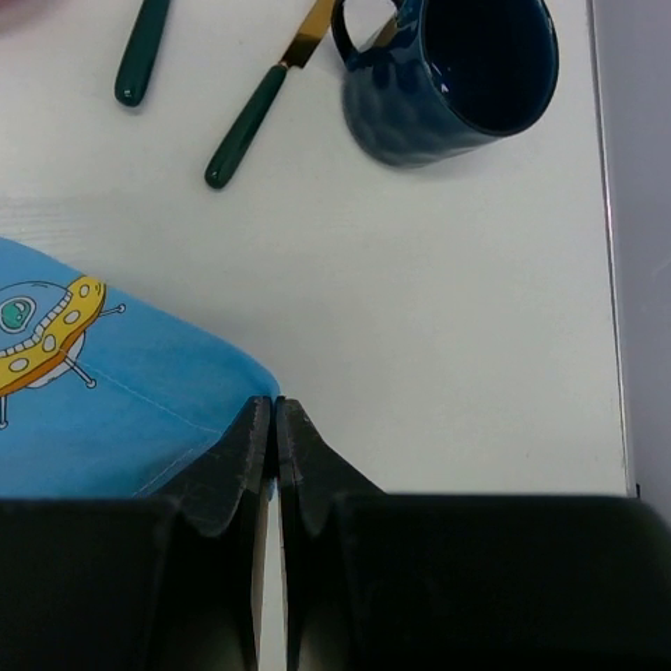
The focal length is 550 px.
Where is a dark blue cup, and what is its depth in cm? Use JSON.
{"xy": [455, 77], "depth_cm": 33.2}
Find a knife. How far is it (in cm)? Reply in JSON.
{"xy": [231, 150], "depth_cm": 29.7}
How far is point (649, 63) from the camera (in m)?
0.430
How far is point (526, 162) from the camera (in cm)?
39.1
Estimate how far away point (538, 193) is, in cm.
39.6
